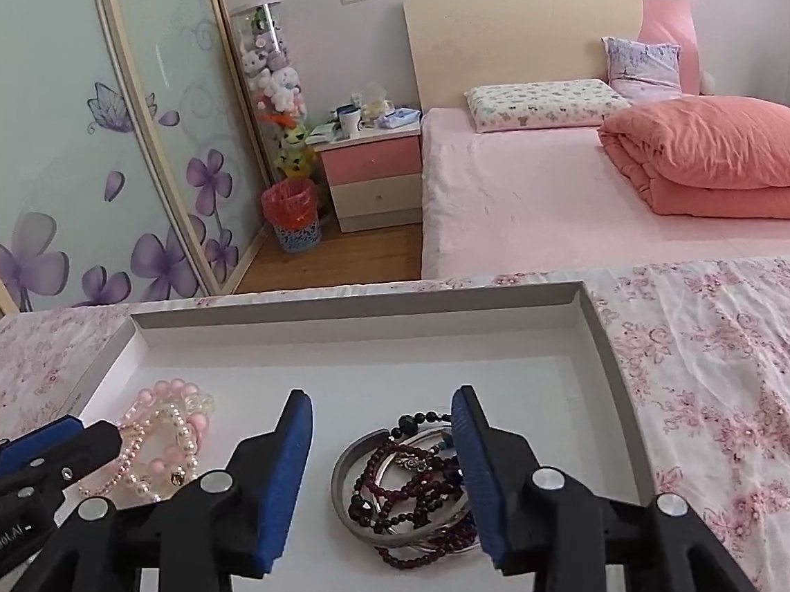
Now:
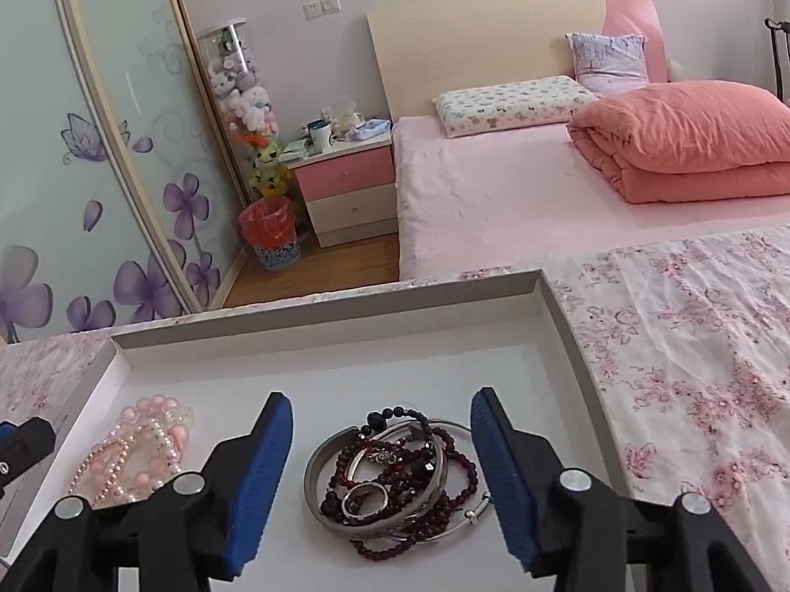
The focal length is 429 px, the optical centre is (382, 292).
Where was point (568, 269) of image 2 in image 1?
[603, 281]
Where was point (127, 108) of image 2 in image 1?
[155, 81]
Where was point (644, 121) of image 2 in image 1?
[677, 132]
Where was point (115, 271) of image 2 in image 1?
[134, 243]
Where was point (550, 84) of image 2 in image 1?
[583, 87]
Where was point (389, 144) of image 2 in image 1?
[417, 135]
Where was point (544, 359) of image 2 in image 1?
[579, 373]
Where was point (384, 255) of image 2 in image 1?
[406, 245]
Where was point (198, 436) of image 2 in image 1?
[218, 425]
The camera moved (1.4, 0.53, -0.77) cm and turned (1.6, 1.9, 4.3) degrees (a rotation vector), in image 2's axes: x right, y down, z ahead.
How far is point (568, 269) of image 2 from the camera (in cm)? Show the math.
In image 1: (603, 281)
Lens distortion: too large to triangulate
Depth by eye ≈ 29.5 cm
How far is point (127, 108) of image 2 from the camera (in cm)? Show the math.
In image 1: (155, 81)
Lens distortion: too large to triangulate
Depth by eye ≈ 130.5 cm
